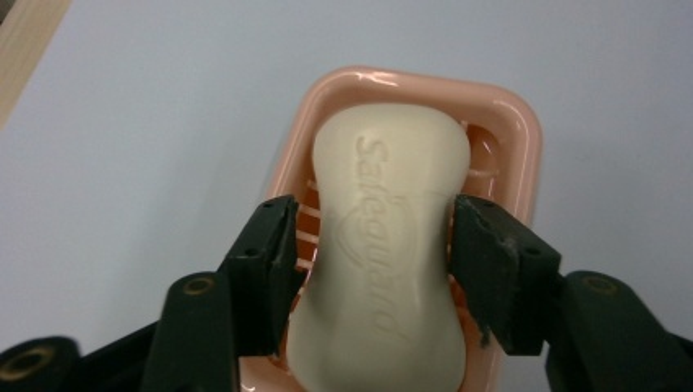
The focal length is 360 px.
Looking through the camera, pixel x=610, y=227 is about 13 cm away.
Given pixel x=419, y=338 and pixel x=71, y=227, the farther one from the lens is pixel x=71, y=227.
Of pixel x=662, y=226 and pixel x=129, y=25, the one farther from the camera is pixel x=129, y=25.
The distance from the camera to pixel x=592, y=252 is 13 cm.
From the lens, pixel x=90, y=260 is about 18 cm away.
